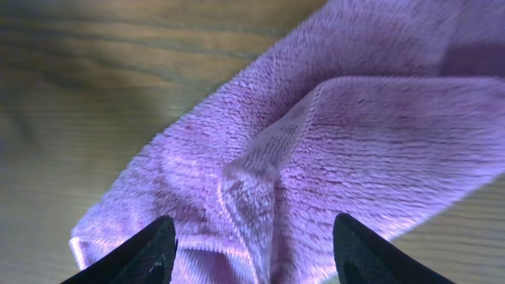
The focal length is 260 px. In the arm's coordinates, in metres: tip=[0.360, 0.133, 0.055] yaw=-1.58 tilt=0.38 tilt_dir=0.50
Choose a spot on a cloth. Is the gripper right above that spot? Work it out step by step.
Cloth: at (348, 128)
Going straight down, the gripper lands at: (266, 196)
Error right in the image ~ 0.042 m
Error up in the image ~ 0.037 m
Image right, in the arm's axes = (cos(yaw), sin(yaw)) = (cos(-1.58), sin(-1.58)) = (-0.009, -1.000)
Image up, in the arm's axes = (-sin(yaw), cos(yaw)) = (1.000, -0.009)
Move = error right * image right + error up * image up = 0.042 * (-0.009, -1.000) + 0.037 * (1.000, -0.009) = (0.037, -0.042) m
Goal = tip + move = (0.360, 0.133) + (0.037, -0.042) = (0.397, 0.091) m
Length of the move = sqrt(0.037**2 + (-0.042)**2) = 0.056 m
Lined up (within 0.02 m)? 0.056 >= 0.02, so no
